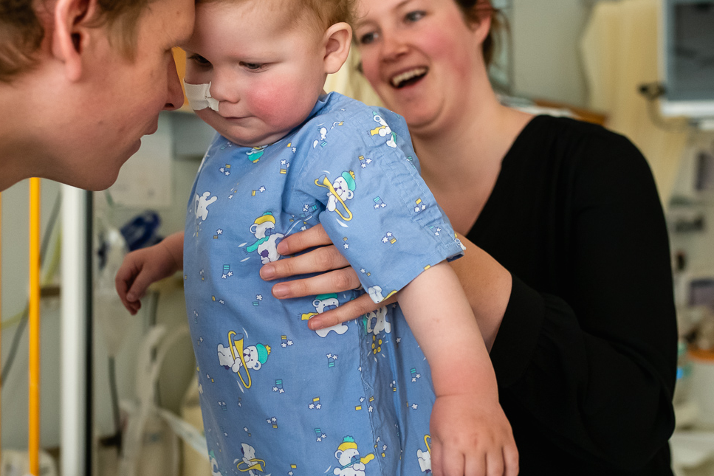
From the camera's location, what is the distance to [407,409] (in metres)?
0.77

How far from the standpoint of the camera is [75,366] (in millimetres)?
1369

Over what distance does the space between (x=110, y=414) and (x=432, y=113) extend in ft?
3.93

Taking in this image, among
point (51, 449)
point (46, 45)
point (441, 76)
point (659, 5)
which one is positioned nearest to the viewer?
point (46, 45)

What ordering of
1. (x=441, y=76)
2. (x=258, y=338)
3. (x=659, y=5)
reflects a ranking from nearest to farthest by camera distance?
(x=258, y=338), (x=441, y=76), (x=659, y=5)

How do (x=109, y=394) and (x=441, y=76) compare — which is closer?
(x=441, y=76)

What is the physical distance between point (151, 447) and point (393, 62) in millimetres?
1159

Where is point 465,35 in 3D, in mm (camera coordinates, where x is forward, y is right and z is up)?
(1197, 201, 376)

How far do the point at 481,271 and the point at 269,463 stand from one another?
0.32 m

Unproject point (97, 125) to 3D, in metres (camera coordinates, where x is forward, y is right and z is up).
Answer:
(0.52, -0.21, 0.09)

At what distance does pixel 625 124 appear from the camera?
12.0ft

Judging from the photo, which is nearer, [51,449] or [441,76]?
[441,76]

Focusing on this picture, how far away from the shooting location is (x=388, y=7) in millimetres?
1168

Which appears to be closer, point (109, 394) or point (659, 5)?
point (109, 394)

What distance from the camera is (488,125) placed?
115 cm

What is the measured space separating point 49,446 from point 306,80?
141 cm

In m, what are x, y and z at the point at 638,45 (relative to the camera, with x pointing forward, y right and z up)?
(3.61, 1.57, 1.07)

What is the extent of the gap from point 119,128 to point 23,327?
50.9 inches

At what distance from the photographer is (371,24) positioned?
1.20 metres

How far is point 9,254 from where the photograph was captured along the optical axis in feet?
5.22

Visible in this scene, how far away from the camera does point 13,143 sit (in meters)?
0.49

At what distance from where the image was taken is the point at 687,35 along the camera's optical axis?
3.01 metres

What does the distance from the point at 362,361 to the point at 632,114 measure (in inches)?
135
